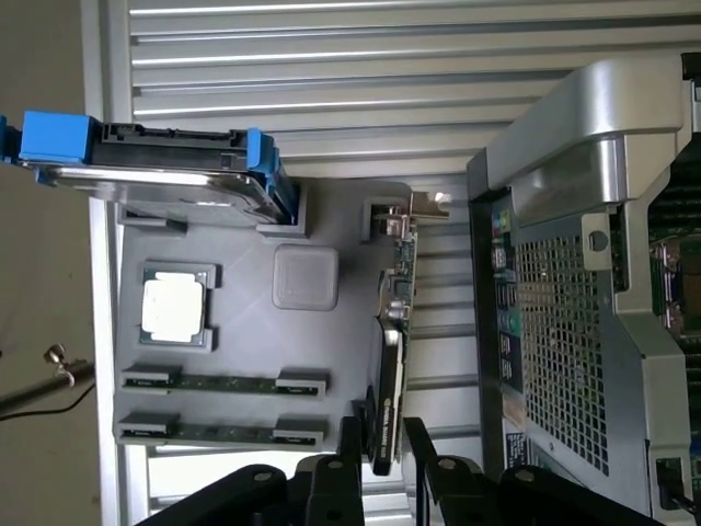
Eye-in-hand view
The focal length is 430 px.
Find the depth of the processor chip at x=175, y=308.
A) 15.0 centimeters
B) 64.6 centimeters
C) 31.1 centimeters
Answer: C
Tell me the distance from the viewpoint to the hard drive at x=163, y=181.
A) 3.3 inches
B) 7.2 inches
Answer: B
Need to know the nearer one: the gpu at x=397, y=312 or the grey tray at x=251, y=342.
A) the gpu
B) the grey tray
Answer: A
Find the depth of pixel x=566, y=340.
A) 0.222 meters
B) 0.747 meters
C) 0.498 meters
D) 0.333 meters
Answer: A
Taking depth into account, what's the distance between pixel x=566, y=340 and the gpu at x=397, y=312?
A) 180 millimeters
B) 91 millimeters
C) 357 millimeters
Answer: B
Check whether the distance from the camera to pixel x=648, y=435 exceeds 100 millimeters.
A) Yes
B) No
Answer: A
